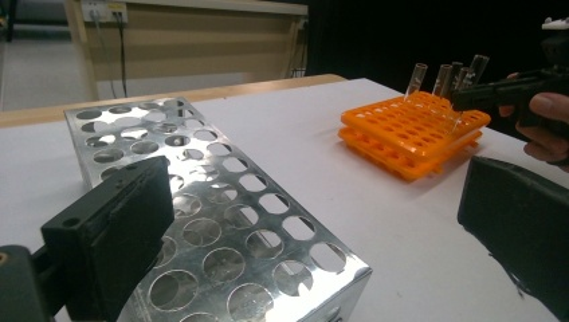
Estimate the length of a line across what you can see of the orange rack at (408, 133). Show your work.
Actual span ≈ 16.3 cm
Edge pixels: (347, 111), (458, 151)
Span in pixels = √((458 - 347)² + (151 - 111)²) = 118 px
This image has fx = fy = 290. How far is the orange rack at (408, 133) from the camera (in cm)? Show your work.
Distance from the camera = focal length · actual span / span in pixels = 290 · 16.3 / 118 = 40.1 cm
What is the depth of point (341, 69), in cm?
157.1
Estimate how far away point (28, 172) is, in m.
0.280
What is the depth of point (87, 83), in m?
1.410
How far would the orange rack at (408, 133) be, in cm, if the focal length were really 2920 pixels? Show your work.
Distance from the camera = focal length · actual span / span in pixels = 2920 · 16.3 / 118 = 403.4 cm
